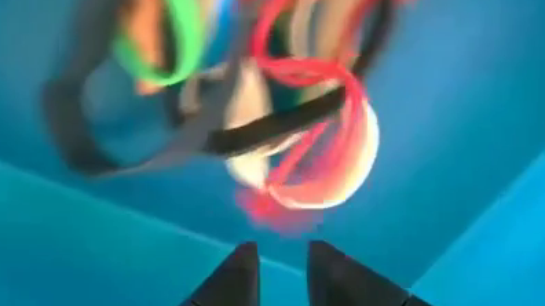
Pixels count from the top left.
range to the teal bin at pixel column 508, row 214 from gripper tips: 152 millimetres
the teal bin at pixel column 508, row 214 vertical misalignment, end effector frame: down by 32 millimetres
